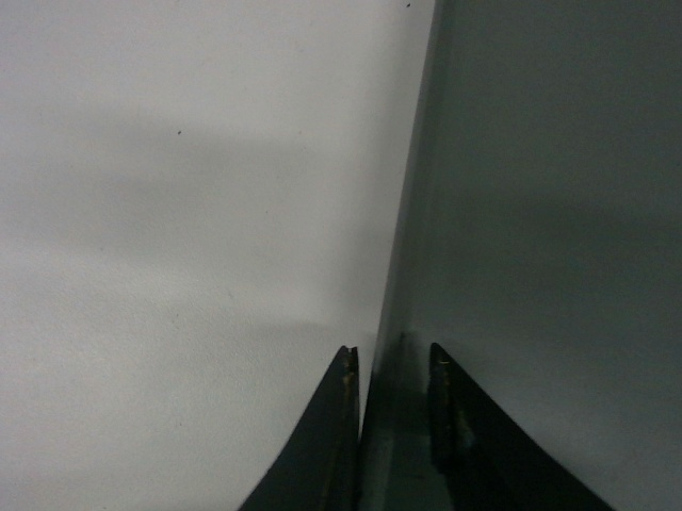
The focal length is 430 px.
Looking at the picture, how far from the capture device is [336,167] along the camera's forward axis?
0.424 feet

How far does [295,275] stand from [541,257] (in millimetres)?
68

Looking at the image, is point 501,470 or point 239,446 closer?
point 501,470

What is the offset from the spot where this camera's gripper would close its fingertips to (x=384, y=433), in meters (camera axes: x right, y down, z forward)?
(-0.001, 0.018, 0.002)

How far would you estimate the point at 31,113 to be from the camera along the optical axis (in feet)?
0.428

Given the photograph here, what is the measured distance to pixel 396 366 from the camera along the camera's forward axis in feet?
0.349

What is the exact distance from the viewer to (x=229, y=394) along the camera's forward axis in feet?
0.371

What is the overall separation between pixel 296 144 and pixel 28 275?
0.085m

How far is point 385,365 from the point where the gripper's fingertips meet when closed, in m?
0.007

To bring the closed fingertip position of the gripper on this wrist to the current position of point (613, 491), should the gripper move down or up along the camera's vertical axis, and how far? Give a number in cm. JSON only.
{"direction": "down", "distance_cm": 3.3}

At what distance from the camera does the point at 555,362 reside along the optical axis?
109 millimetres

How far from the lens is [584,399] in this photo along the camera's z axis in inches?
4.23

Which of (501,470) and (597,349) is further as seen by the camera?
(597,349)

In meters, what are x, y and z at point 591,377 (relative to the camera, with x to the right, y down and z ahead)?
(0.061, 0.029, 0.109)

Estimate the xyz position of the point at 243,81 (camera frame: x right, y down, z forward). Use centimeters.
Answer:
(-3.4, -5.7, 13.4)

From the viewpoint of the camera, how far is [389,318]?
0.113 m

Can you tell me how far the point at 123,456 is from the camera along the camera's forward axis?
11.0 centimetres

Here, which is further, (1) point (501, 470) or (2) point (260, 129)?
(2) point (260, 129)

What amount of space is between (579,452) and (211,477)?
0.302 ft

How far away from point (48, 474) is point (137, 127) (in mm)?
99

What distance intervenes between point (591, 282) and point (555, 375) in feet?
0.090

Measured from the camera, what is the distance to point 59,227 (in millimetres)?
123

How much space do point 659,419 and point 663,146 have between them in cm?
8.0

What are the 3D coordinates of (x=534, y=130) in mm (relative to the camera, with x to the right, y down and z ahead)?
(53, -39, 124)

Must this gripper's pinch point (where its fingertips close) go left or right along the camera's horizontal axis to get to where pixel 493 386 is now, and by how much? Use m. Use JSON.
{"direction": "right", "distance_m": 0.028}
